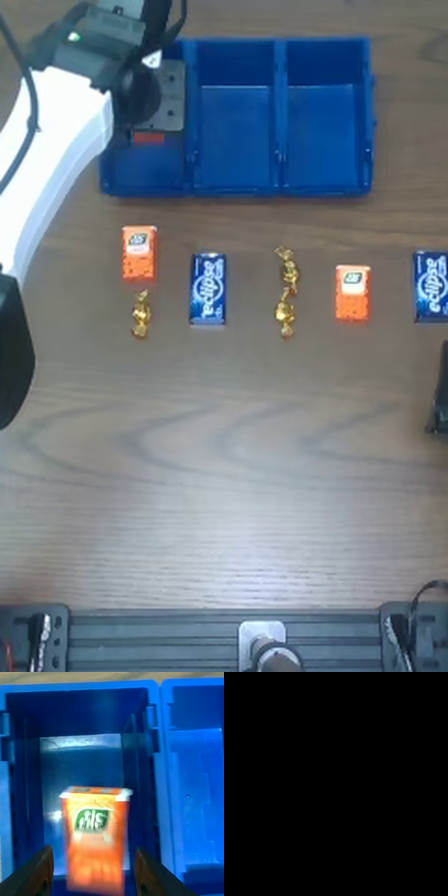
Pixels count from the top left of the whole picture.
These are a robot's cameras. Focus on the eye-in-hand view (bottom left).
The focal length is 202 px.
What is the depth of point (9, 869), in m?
0.11
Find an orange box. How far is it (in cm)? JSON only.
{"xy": [95, 834], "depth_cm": 14.5}
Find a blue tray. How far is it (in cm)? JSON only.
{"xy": [82, 691], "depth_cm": 12.2}
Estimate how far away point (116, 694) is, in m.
0.13
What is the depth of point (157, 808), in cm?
11.6
